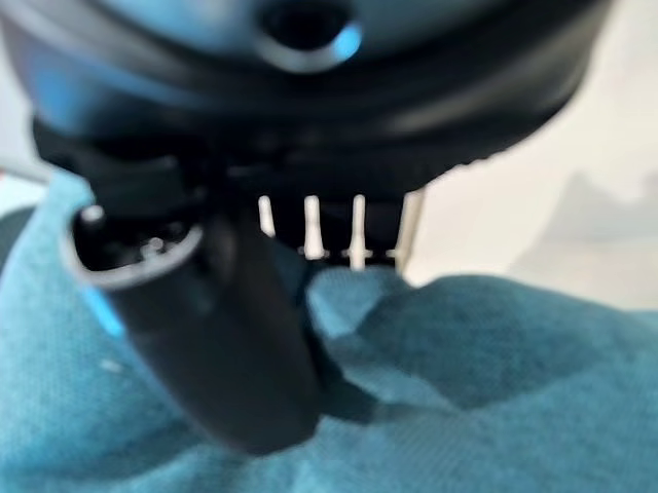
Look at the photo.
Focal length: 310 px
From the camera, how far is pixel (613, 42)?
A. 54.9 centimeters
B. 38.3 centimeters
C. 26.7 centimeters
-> C
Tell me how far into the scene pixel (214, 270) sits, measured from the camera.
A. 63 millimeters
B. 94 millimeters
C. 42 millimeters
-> A
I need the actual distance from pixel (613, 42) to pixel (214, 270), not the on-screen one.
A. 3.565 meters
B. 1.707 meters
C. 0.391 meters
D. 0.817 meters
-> C
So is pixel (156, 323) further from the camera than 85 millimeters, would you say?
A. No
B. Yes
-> A
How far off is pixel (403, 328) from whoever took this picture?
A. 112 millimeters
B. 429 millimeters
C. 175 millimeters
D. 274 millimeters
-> A
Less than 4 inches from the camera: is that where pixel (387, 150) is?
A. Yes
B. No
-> A
